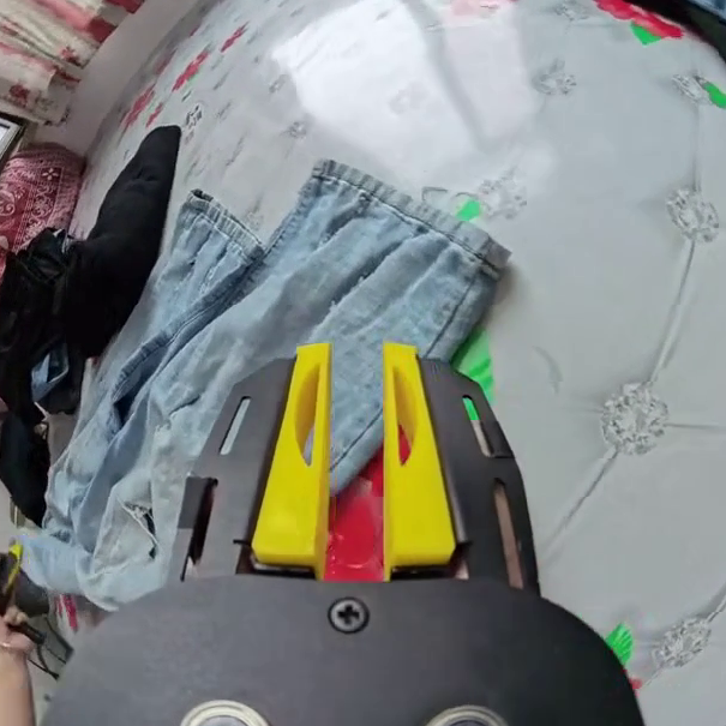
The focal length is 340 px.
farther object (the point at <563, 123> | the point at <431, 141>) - The point at <431, 141>
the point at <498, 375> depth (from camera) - 20.8 cm
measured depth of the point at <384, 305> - 26.0 cm
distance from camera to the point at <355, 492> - 24.3 cm
